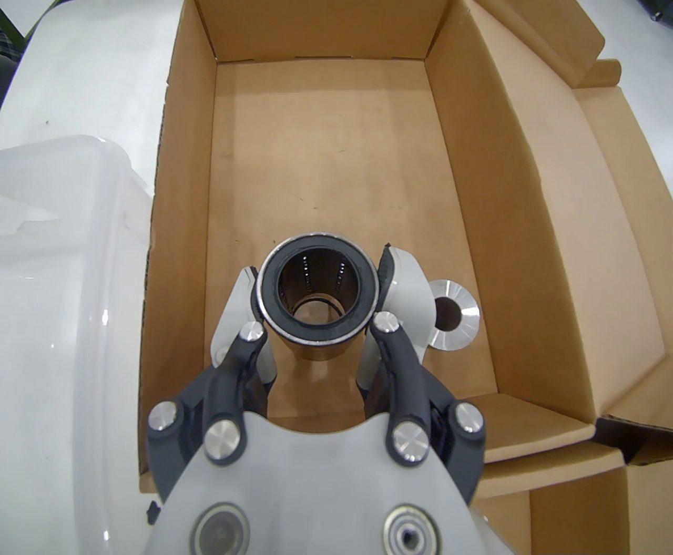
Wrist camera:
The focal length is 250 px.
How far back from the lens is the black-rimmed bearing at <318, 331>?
Estimated at 10.0 centimetres.
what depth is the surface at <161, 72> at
Somewhere near 23.2 centimetres.
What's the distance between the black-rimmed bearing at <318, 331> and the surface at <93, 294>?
Roughly 18.9 centimetres.
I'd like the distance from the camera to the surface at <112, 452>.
Approximately 15.7 centimetres.
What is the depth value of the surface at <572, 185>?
I'd estimate 15.7 centimetres.
